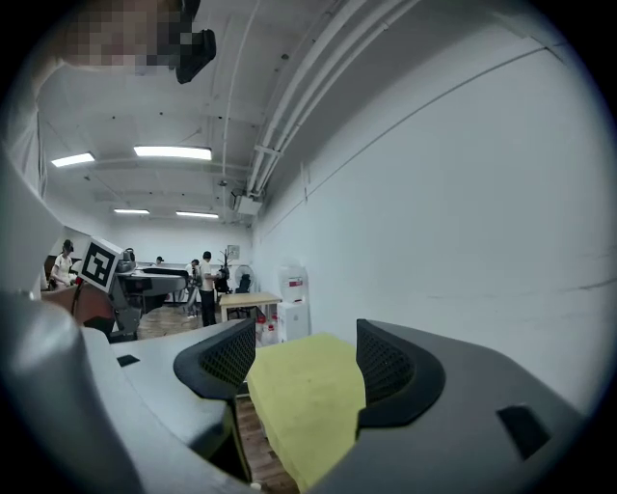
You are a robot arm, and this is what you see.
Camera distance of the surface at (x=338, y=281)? about 1.22 meters
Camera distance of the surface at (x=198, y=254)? about 4.33 meters
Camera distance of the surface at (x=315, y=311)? about 1.50 meters
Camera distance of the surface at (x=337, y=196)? about 1.27 meters
